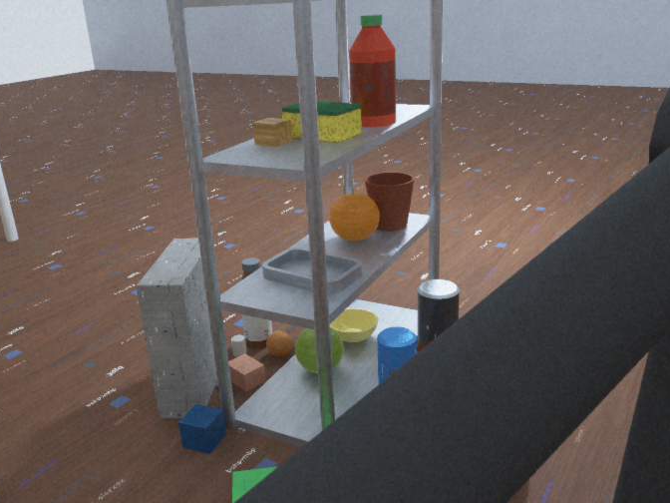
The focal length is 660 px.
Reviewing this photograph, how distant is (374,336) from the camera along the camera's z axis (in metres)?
1.129

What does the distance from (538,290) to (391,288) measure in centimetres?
106.5

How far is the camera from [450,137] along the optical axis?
2560 mm

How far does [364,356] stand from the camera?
3.511 ft

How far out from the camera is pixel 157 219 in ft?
5.953

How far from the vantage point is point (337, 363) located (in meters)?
1.016

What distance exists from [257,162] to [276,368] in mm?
422

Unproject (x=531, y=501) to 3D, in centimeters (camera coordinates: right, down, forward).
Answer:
(23.2, 29.4, 77.9)

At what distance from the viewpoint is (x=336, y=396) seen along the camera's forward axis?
971 millimetres

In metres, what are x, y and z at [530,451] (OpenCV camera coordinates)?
(0.070, 0.071, 0.236)

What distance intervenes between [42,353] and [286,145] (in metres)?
0.634

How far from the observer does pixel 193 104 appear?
2.505ft

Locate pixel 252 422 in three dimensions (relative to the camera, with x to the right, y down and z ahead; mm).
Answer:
(-116, 240, 922)

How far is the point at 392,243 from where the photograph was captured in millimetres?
1021

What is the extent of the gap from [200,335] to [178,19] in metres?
0.448

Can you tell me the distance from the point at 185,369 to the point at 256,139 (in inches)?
13.36

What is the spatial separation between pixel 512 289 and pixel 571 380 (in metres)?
0.044

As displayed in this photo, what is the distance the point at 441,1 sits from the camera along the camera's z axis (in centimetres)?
99.1
